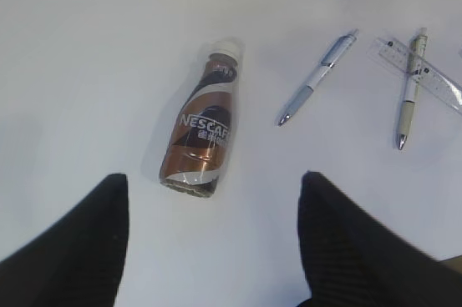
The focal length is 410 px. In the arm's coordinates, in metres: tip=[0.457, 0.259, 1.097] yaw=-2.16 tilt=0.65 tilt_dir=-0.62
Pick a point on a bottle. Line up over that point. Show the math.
Bottle: pixel (193, 166)
Where the gripper would land: (202, 209)
Gap right in the picture ≈ -0.010 m
Gap up in the picture ≈ 0.038 m
Picture right, in the arm's axes = (cos(yaw), sin(yaw)) = (cos(-2.16), sin(-2.16)) = (-0.556, -0.831)
Picture up, in the arm's axes = (-sin(yaw), cos(yaw)) = (0.831, -0.556)
Move = gap right × picture right + gap up × picture up = -0.010 × (-0.556, -0.831) + 0.038 × (0.831, -0.556) = (0.037, -0.013) m
Target = tip + move = (0.457, 0.259) + (0.037, -0.013) = (0.494, 0.246) m
Length of the move = √(0.037² + (-0.013)²) = 0.039 m
Lined up before the move (within 0.02 m)? 0.039 ≥ 0.02, so no
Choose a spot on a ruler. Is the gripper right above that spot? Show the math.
Ruler: pixel (390, 51)
Where the gripper would land: (202, 209)
Gap right in the picture ≈ 0.214 m
Gap up in the picture ≈ 0.179 m
Picture right, in the arm's axes = (cos(yaw), sin(yaw)) = (cos(-2.16), sin(-2.16)) = (-0.556, -0.831)
Picture up, in the arm's axes = (-sin(yaw), cos(yaw)) = (0.831, -0.556)
Move = gap right × picture right + gap up × picture up = 0.214 × (-0.556, -0.831) + 0.179 × (0.831, -0.556) = (0.030, -0.277) m
Target = tip + move = (0.457, 0.259) + (0.030, -0.277) = (0.487, -0.018) m
Length of the move = √(0.030² + (-0.277)²) = 0.279 m
Lined up (within 0.02 m)? 0.279 ≥ 0.02, so no
